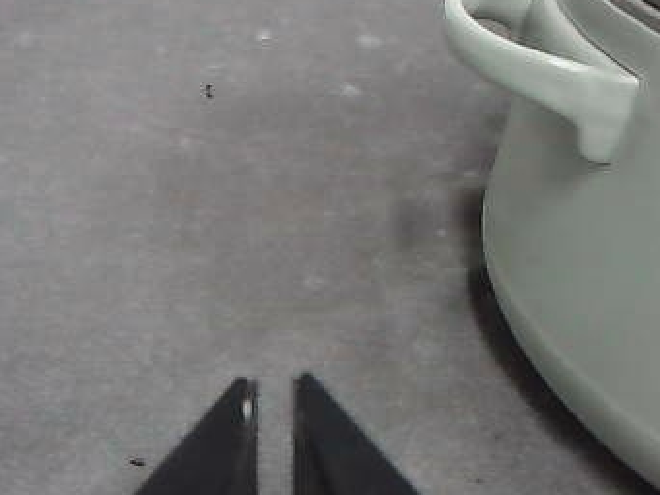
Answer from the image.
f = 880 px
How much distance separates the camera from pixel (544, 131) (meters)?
about 0.255 m
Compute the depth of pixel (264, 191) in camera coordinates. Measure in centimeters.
about 39.3 cm
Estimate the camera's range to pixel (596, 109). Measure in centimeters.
about 22.4 cm
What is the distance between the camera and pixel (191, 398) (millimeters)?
about 288 mm
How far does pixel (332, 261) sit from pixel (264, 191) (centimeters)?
about 5.6 cm
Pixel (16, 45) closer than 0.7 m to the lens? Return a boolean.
true
